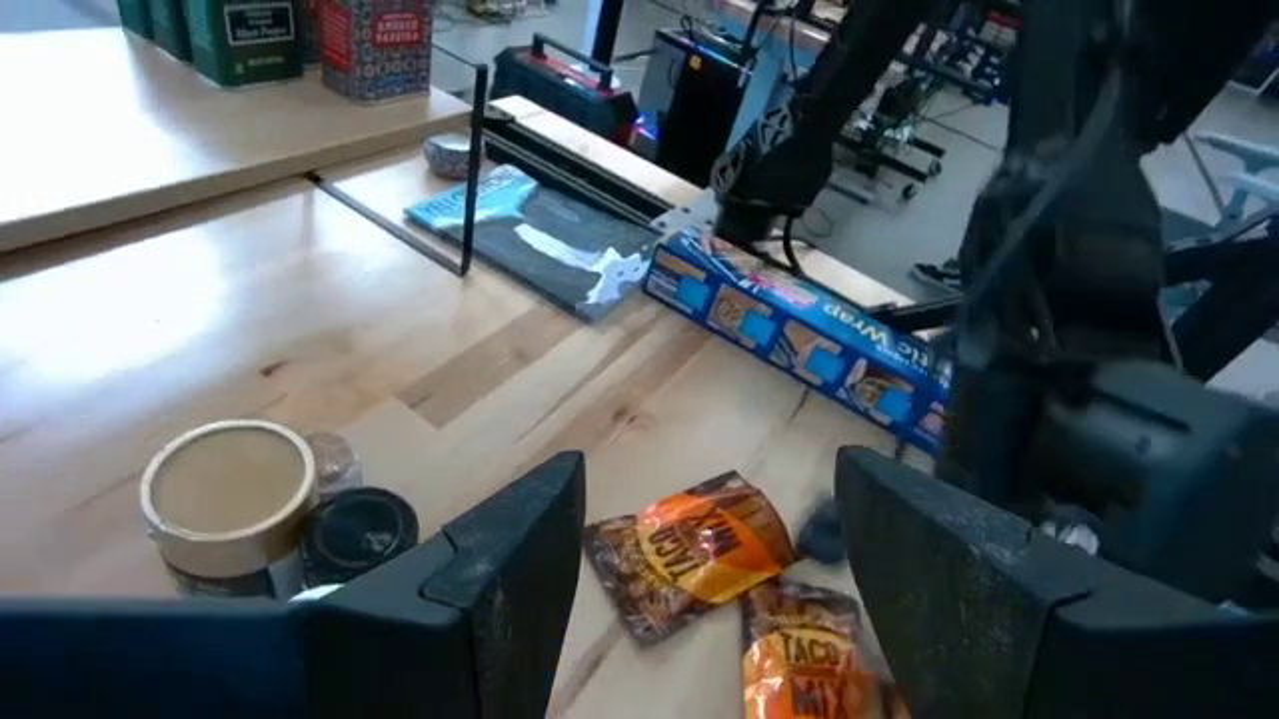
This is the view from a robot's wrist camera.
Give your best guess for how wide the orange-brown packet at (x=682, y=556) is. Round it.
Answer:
3 inches
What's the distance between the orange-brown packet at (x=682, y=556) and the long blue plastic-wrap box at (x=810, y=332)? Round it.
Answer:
9 inches
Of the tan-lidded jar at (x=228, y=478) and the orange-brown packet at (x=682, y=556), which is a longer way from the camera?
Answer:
the orange-brown packet
